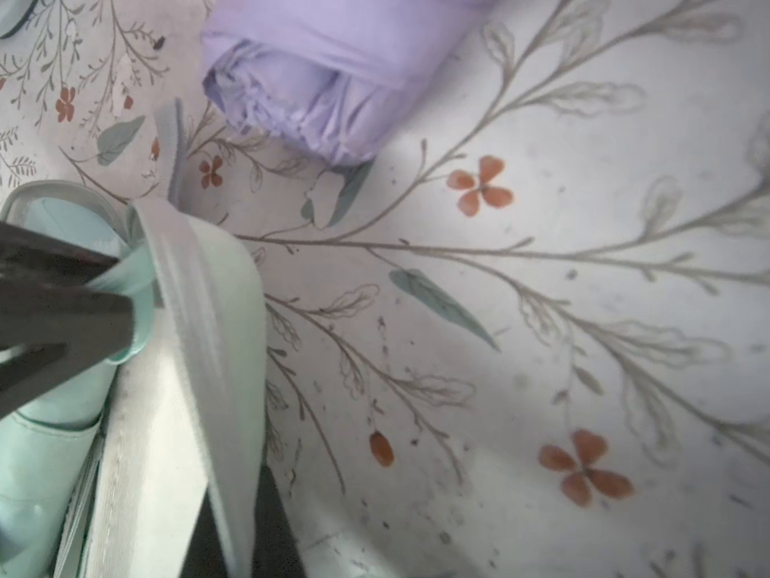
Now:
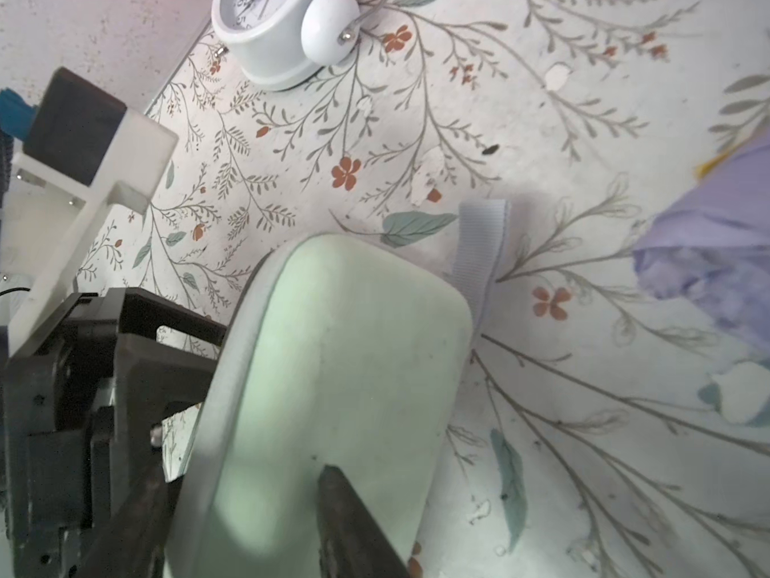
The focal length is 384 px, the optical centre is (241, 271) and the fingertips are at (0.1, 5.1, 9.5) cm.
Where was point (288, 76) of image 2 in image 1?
[2, 16]
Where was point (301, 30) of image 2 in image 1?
out of view
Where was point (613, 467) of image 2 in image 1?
[263, 301]
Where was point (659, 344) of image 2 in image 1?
[276, 180]
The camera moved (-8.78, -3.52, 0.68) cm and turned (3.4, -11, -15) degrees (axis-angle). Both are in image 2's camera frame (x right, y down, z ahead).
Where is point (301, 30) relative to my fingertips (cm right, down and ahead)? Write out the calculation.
Match in image 1: out of view, so can't triangulate
Estimated depth ≈ 21.7 cm
Right of the camera ≈ 3.4 cm
Down from the camera ≈ -12.7 cm
From the fingertips = (right, down, depth) − fingertips = (3.4, -12.7, 21.7) − (0.1, 5.1, 9.5) = (3.3, -17.8, 12.2) cm
Between the fingers? no
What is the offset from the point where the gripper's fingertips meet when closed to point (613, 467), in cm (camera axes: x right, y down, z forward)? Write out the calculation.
Match in image 1: (263, 301)
Lens distortion: small
With the camera's turn undone = (263, 301) rotated by (-3.4, 11, 15) degrees = (326, 340)
Parallax in x = 326 − 613 = -287 px
Pixels from centre = 326 − 241 = 85 px
Depth = (focal length × move right − pixels from centre × move ahead) / parallax = (384 × (-8.78) − 85 × 0.68) / (-287) = (-3371.52 − 57.8) / (-287) = -3429.32 / (-287) = 11.9 cm
Right of the camera ≈ 11.6 cm
Down from the camera ≈ 5.8 cm
From the fingertips = (right, down, depth) − fingertips = (11.6, 5.8, 11.9) − (0.1, 5.1, 9.5) = (11.5, 0.7, 2.4) cm
Between the fingers? no
